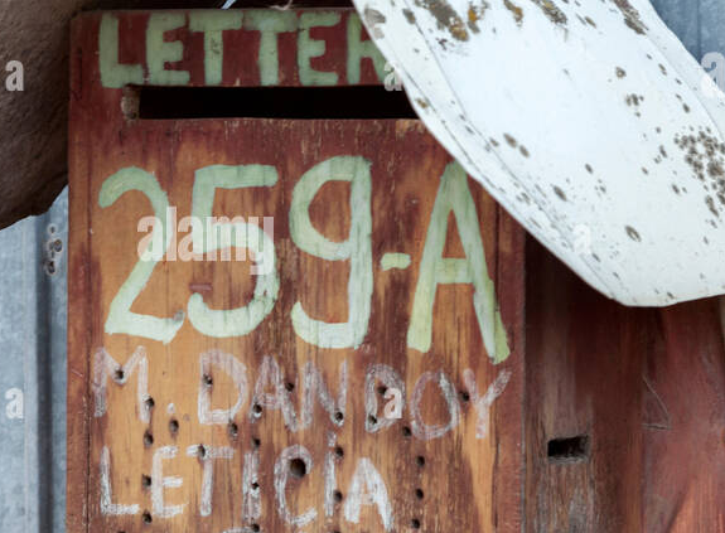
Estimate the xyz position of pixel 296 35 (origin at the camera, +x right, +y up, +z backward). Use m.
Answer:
(-0.08, 0.28, -2.10)

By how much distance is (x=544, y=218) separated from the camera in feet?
5.50

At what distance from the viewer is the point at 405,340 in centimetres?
203

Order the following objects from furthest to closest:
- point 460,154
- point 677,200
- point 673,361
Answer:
point 673,361 > point 677,200 > point 460,154

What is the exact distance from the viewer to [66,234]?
2.68 meters

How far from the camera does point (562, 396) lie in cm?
210

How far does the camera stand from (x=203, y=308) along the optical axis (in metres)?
2.12

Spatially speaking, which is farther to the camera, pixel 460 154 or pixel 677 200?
pixel 677 200

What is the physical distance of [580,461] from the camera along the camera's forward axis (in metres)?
2.15

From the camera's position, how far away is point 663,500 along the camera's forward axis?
230 cm

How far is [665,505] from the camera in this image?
2.30 m

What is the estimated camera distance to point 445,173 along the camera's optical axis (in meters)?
2.02

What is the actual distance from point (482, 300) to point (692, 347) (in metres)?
0.42

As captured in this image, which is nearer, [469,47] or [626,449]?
[469,47]

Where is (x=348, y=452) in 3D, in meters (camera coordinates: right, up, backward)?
(-0.02, -0.22, -2.06)

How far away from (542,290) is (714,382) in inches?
14.8

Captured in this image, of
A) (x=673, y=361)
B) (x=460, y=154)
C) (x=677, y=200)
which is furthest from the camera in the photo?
(x=673, y=361)

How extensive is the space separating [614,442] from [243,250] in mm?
539

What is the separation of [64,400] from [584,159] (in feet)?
3.88

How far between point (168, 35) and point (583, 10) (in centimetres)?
50

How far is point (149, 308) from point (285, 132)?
0.28 meters

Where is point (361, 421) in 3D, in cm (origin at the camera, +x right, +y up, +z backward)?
(0, -18, -205)
